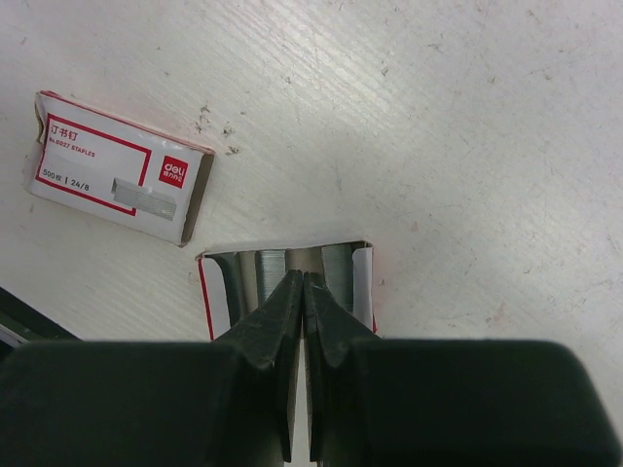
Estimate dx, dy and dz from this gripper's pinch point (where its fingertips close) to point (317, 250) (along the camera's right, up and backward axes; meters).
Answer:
(0.006, 0.011, -0.008)

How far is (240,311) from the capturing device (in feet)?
0.52

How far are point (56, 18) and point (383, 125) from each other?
0.427 feet

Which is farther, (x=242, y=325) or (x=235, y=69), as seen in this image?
(x=235, y=69)

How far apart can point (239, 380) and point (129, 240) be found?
140mm

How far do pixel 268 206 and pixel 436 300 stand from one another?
0.08 m

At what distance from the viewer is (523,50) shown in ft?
0.45

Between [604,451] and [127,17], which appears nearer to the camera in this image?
[604,451]

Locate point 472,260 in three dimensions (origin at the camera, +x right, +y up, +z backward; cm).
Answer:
(6.7, -1.2, -15.7)

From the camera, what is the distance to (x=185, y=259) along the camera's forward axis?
0.536 feet

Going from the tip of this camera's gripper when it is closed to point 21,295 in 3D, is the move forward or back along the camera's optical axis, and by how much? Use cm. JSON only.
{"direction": "forward", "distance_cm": 2.3}

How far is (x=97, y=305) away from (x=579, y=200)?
0.21m

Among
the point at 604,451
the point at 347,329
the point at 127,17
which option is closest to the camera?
the point at 604,451

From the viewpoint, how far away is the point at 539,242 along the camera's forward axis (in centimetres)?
15.4

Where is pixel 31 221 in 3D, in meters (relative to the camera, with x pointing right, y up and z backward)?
(-0.120, 0.005, -0.163)

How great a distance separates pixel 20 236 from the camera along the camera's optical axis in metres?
0.17

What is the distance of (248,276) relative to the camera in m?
0.16

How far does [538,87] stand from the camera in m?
0.14

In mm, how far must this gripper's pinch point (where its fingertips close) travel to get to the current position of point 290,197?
34

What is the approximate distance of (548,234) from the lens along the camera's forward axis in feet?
0.50

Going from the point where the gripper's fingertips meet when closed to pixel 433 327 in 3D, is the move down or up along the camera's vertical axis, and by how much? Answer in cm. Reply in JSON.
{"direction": "down", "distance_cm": 2.2}

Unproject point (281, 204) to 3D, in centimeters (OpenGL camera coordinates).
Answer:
(-1.1, 1.1, -15.6)

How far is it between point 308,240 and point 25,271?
12.7 cm

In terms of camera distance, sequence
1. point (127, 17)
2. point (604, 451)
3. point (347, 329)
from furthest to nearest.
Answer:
point (127, 17)
point (347, 329)
point (604, 451)

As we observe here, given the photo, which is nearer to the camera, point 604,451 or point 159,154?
point 604,451

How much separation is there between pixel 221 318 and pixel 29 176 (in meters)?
0.09

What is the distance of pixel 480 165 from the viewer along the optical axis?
0.486 ft
